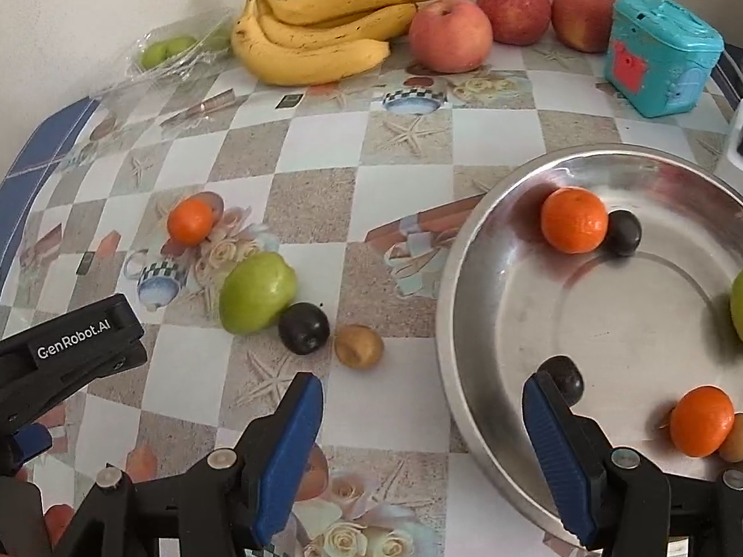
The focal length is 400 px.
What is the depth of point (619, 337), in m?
0.206
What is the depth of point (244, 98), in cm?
34.6
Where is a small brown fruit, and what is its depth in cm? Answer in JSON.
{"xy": [739, 438], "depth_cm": 14.9}
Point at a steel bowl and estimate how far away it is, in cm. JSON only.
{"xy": [618, 338], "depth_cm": 20.5}
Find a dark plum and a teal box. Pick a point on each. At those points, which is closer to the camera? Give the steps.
Dark plum: at (304, 328), depth ≈ 20.6 cm
Teal box: at (661, 56), depth ≈ 22.8 cm
Compare the depths: 20.6 < 22.8
Closer to the camera: dark plum
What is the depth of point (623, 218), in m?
0.217
